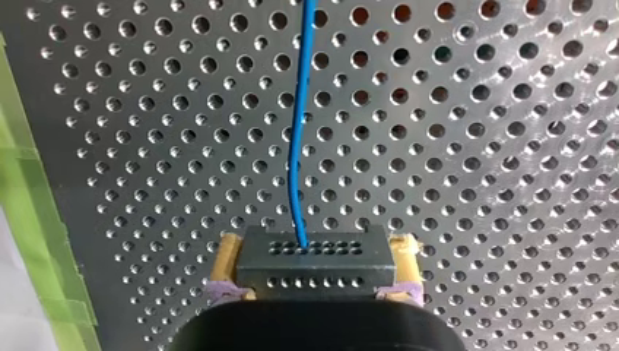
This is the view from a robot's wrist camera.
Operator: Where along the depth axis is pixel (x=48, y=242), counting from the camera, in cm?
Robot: 30.9 cm
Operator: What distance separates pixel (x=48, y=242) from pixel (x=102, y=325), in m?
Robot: 0.081 m
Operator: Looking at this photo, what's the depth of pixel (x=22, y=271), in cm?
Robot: 32.7 cm
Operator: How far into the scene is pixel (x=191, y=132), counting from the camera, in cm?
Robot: 26.0 cm
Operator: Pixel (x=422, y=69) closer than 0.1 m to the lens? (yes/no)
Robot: no
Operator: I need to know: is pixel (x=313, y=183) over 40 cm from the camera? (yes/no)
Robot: no
